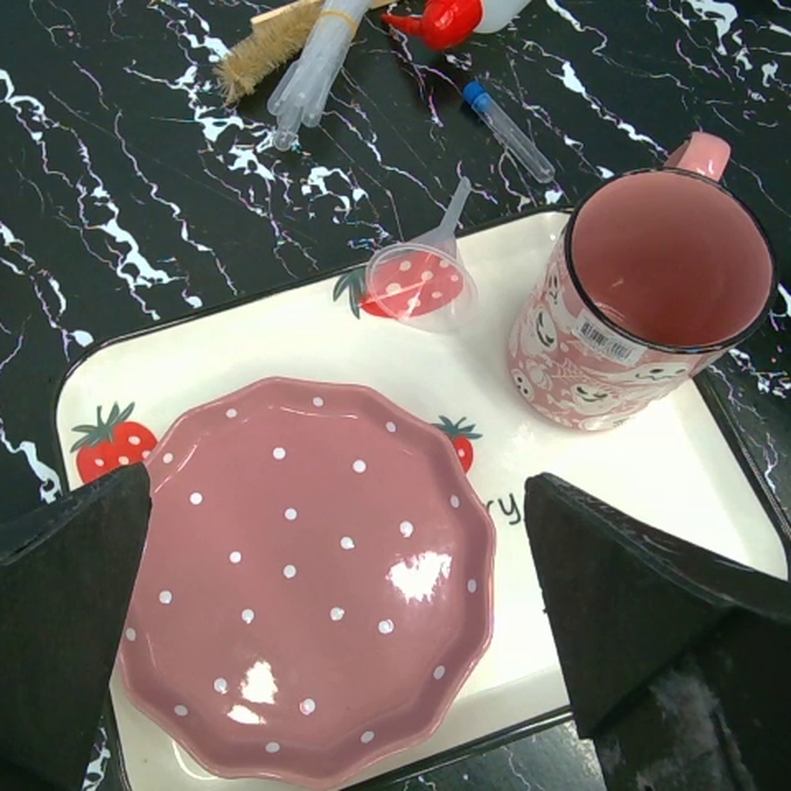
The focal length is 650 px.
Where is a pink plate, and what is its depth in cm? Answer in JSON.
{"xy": [310, 617], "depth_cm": 32.0}
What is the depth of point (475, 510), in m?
0.325
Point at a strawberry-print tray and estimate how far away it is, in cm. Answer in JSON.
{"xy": [666, 468], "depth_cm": 34.8}
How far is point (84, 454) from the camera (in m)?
0.354
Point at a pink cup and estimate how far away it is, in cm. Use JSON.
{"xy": [659, 280], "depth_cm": 31.7}
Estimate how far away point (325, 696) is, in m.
0.308
